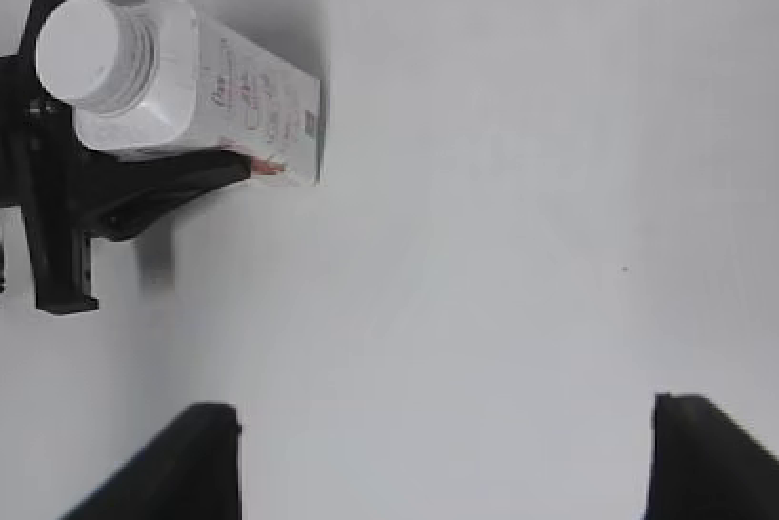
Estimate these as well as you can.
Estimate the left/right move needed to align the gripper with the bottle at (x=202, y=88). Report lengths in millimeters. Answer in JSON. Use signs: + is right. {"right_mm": -86}
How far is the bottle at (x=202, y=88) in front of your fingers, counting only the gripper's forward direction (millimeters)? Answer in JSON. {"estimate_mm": 253}
